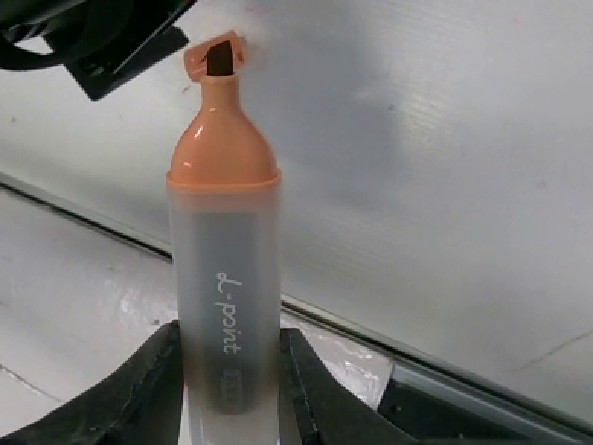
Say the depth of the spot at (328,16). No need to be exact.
39cm
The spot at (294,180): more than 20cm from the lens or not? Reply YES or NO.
YES
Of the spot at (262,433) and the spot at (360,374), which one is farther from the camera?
the spot at (360,374)
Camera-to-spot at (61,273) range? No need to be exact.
46cm
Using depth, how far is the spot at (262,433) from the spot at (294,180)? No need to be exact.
27cm
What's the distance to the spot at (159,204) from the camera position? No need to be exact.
44cm
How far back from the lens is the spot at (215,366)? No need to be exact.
13cm
